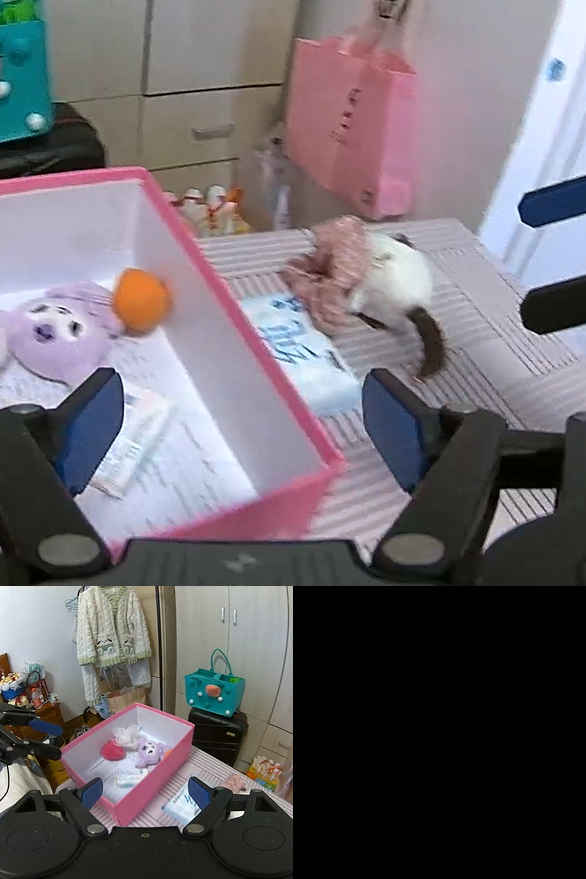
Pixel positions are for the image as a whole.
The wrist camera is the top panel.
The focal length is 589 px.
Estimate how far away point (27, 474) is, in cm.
8.0
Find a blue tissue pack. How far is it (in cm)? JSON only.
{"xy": [299, 349], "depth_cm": 45.8}
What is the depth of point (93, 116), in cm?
118.3
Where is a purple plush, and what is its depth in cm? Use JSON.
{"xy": [60, 335], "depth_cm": 39.8}
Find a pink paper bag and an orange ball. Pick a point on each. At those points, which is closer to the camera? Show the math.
Pink paper bag: pixel (348, 128), depth ≈ 104.5 cm
Orange ball: pixel (140, 298), depth ≈ 43.5 cm
Comparison: 43.5 < 104.5
Answer: orange ball
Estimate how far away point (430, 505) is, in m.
0.07
